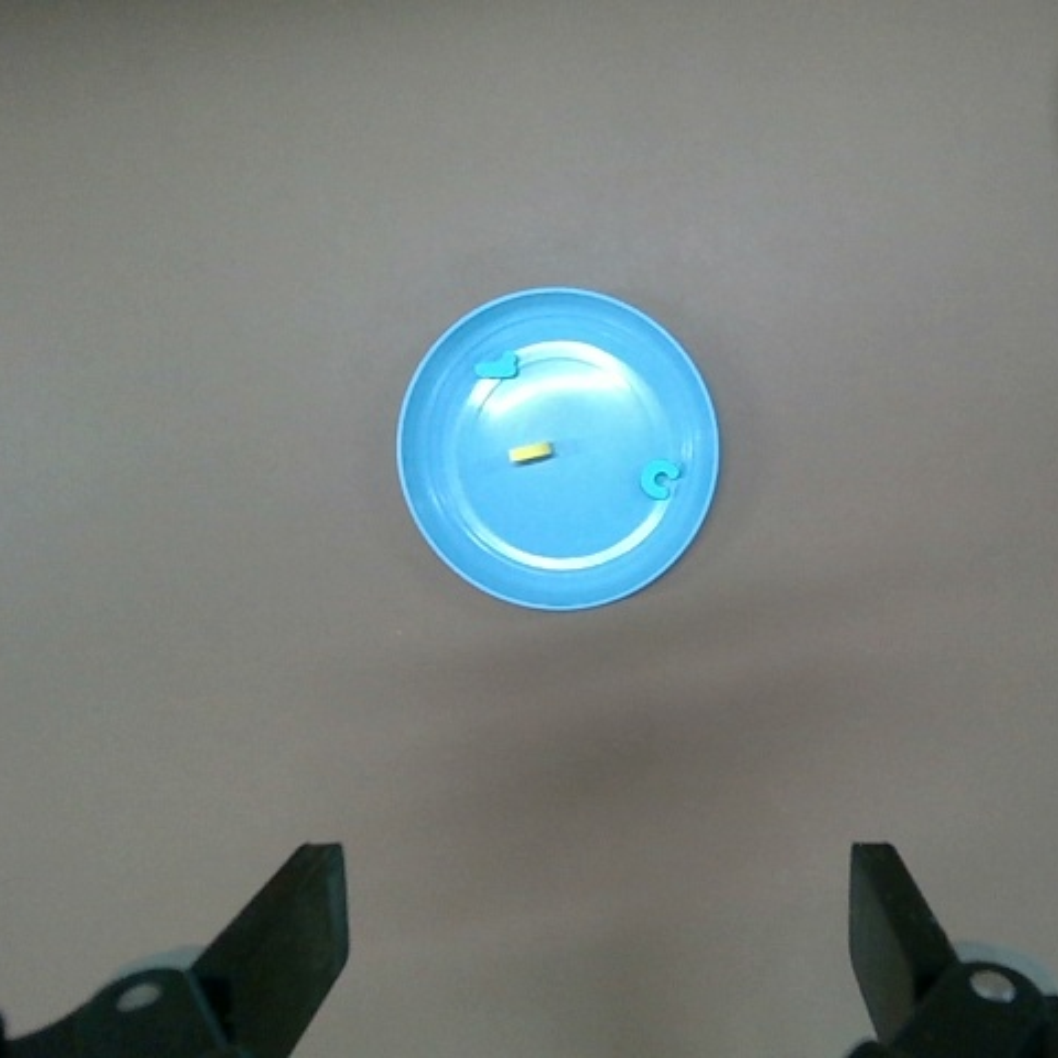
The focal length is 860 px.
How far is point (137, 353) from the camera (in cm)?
53.1
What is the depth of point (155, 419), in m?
0.54
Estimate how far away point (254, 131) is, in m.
0.52
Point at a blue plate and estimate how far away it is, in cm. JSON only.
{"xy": [556, 424], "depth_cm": 54.0}
